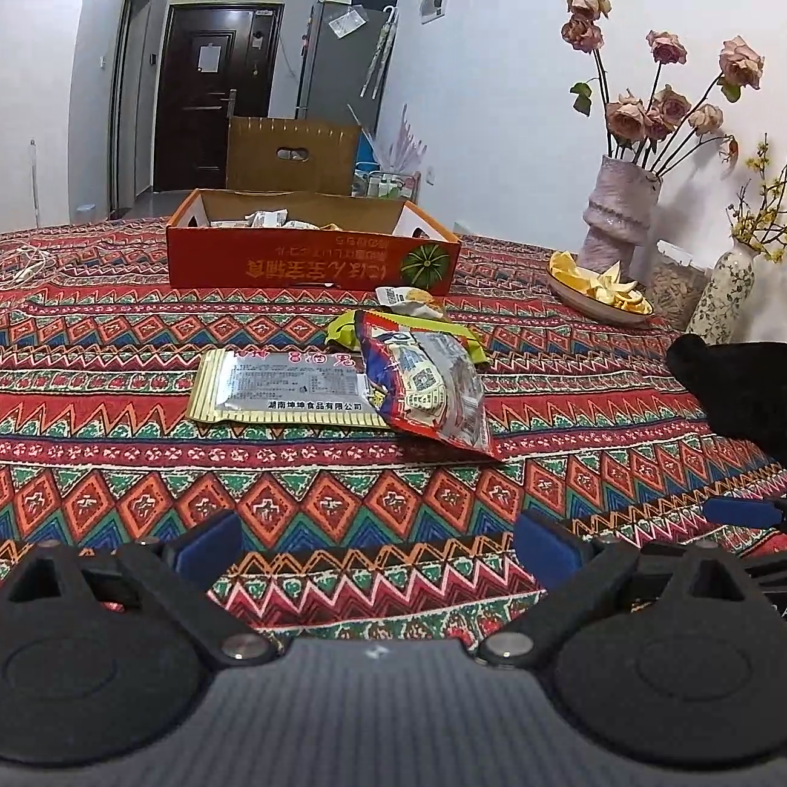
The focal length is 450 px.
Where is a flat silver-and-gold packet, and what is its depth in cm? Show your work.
Pixel: (280, 388)
Endpoints: (192, 385), (369, 391)
Span in pixels = √((369 - 192)² + (391 - 385)²) = 177 px
Physical span ≈ 12.8 cm
Distance from the camera = focal length · physical span / span in pixels = 450 · 12.8 / 177 = 32.5 cm
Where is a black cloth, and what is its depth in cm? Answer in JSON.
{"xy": [764, 394], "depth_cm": 36.8}
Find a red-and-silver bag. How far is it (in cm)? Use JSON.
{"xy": [431, 388], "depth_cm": 29.0}
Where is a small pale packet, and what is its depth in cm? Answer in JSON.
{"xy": [413, 297], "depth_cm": 48.2}
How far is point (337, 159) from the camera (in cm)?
121.1
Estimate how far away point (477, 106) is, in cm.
144.9
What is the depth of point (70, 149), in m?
1.950
